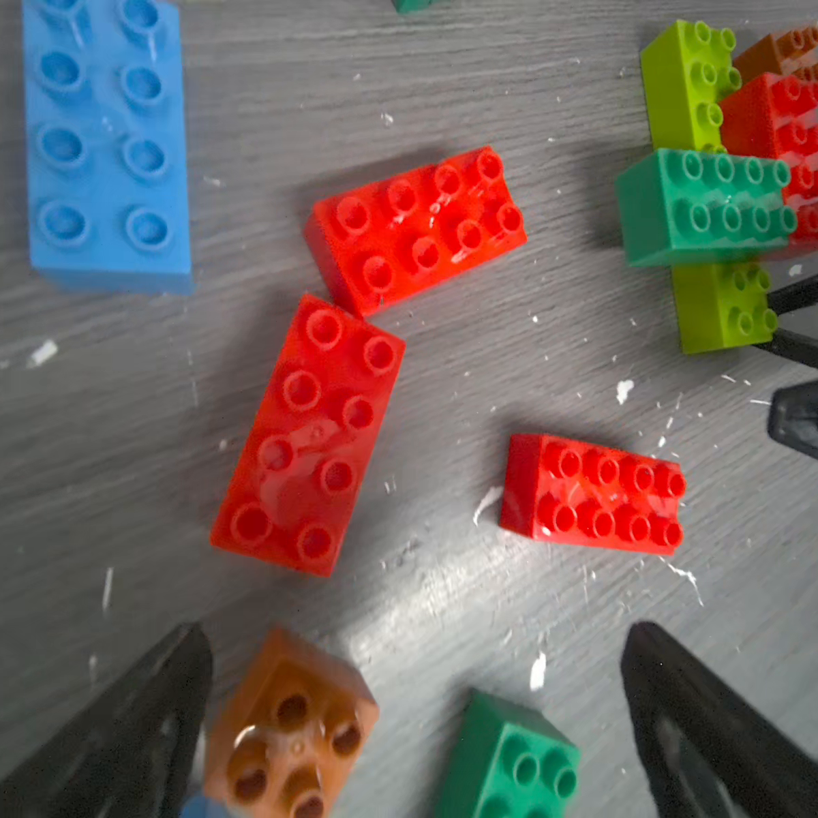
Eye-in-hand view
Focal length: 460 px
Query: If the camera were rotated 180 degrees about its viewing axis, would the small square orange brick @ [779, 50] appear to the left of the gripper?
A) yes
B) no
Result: A
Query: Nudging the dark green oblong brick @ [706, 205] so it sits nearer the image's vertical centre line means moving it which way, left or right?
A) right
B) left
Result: B
